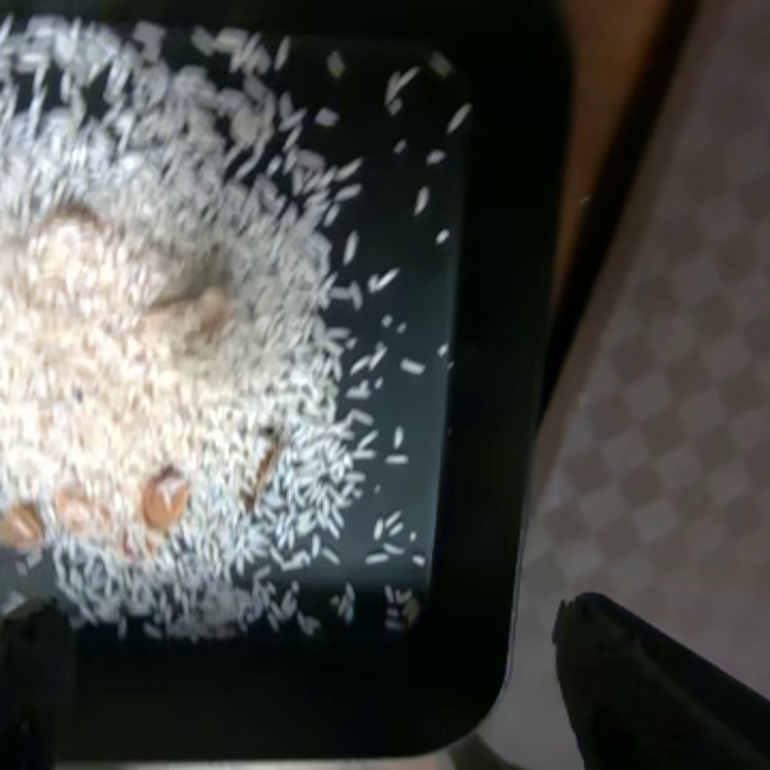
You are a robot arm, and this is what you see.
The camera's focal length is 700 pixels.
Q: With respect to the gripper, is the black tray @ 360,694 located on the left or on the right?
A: Right for the black tray @ 360,694.
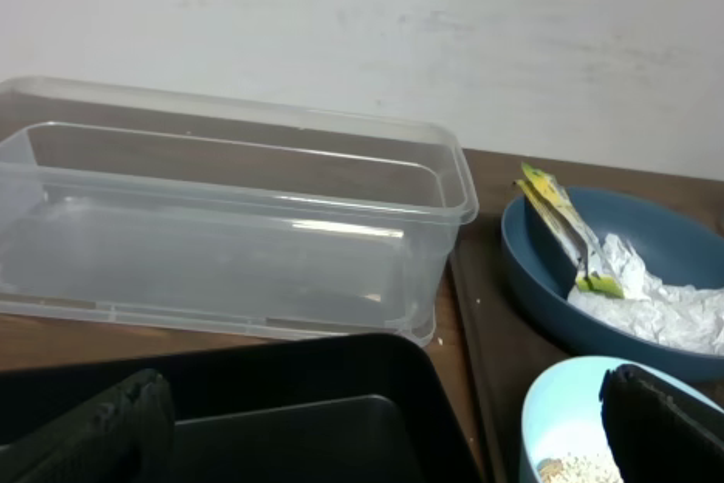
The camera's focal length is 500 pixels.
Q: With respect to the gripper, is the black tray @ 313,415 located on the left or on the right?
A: Left for the black tray @ 313,415.
